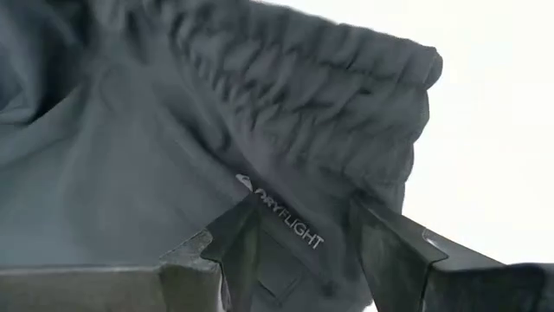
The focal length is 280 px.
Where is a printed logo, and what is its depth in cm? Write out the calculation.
Location: (293, 222)
Edge pixels: (236, 175), (318, 244)
Apparent span = sqrt((318 - 236)^2 + (244 - 175)^2) = 107 px
True span ≈ 4.8 cm
Distance from the camera = focal length * true span / apparent span = 280 * 4.8 / 107 = 12.6 cm
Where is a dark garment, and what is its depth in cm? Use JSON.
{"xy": [185, 104], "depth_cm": 14.5}
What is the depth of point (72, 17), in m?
0.160
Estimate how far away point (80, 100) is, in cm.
16.3
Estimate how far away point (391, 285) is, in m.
0.073
